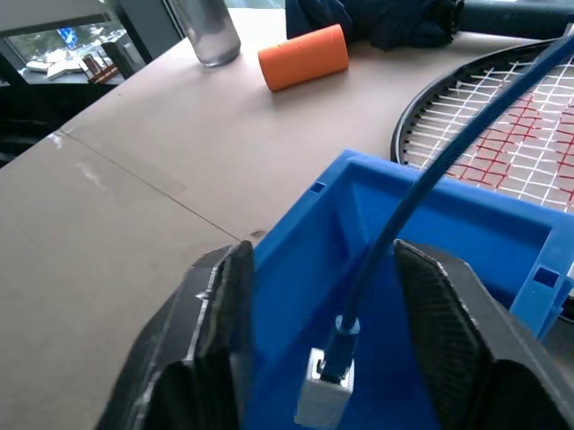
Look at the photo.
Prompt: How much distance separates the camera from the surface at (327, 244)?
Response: approx. 219mm

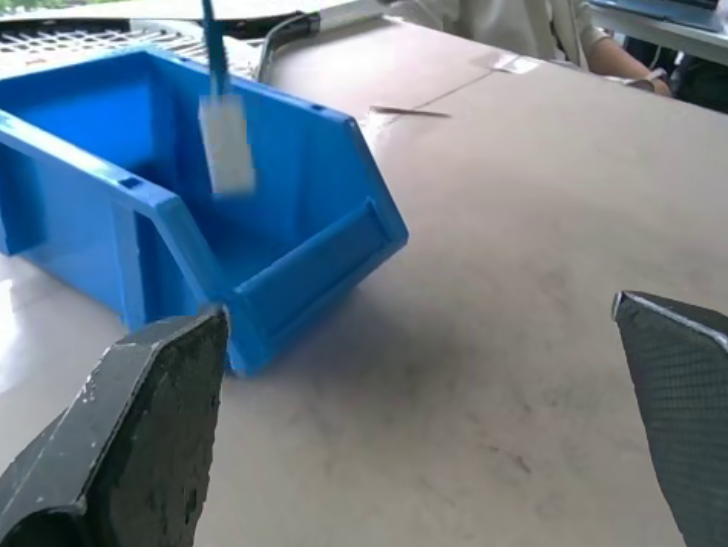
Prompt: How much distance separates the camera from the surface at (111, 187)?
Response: approx. 194mm

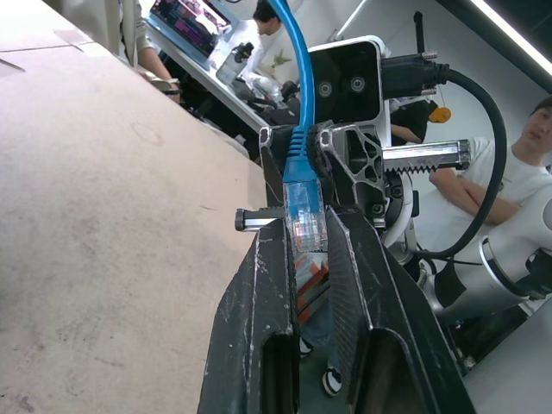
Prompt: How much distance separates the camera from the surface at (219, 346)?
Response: approx. 62mm

